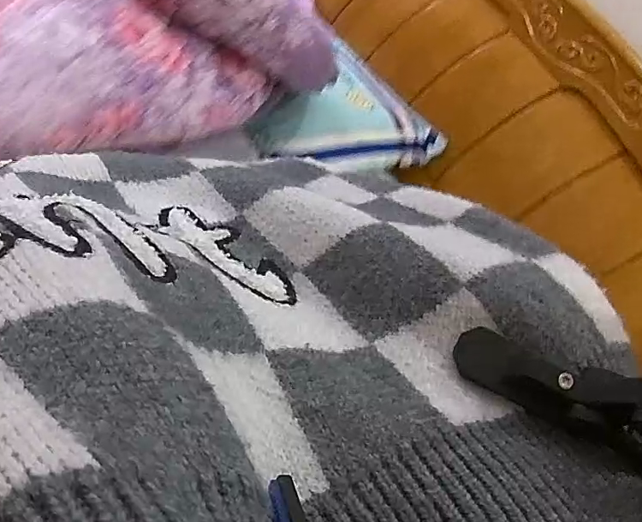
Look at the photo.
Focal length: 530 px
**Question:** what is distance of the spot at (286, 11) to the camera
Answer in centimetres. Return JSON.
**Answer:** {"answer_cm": 72.2}

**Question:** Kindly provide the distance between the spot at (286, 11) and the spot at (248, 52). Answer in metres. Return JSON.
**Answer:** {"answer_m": 0.087}

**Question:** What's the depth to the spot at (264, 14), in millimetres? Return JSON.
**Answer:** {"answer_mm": 697}

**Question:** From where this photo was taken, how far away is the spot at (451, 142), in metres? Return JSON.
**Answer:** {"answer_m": 1.103}

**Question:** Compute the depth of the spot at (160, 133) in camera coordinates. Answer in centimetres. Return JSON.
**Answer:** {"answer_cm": 65.9}

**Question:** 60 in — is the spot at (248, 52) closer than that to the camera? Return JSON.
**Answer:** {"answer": true}

